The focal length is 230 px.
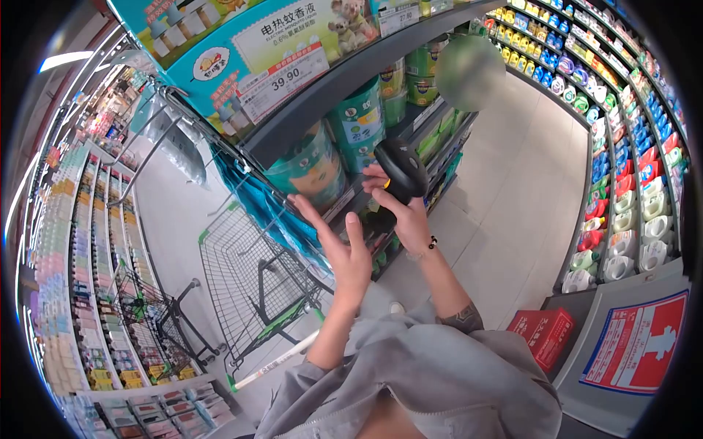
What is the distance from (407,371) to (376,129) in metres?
0.425

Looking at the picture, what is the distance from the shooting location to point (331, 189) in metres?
0.402

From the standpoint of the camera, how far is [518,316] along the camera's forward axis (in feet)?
4.137

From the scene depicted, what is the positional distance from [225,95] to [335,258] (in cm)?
24.2

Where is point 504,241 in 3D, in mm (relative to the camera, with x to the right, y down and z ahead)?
(1204, 142, 1498)

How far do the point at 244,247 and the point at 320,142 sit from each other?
123.7 centimetres

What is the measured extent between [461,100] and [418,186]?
73.6 centimetres

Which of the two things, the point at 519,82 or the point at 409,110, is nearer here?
the point at 409,110

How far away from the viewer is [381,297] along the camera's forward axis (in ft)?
4.824

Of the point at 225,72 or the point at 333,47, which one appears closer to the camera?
the point at 225,72

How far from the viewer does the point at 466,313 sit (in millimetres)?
358

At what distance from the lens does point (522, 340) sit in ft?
0.969

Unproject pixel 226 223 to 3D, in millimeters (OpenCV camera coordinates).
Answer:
(-743, 0, 1192)

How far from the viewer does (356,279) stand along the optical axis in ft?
1.017

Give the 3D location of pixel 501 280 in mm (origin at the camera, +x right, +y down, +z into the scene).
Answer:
(1129, 433, 1415)

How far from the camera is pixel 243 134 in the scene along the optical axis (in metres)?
0.187

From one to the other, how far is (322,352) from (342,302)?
11.3cm

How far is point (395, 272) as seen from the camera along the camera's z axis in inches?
55.94

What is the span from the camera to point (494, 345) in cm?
28.4

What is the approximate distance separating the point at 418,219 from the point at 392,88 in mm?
292

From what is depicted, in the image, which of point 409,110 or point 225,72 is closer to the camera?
point 225,72

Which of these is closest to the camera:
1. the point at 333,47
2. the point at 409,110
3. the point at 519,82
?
the point at 333,47

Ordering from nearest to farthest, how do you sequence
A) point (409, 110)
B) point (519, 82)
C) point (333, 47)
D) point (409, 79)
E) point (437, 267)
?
point (333, 47)
point (437, 267)
point (409, 79)
point (409, 110)
point (519, 82)
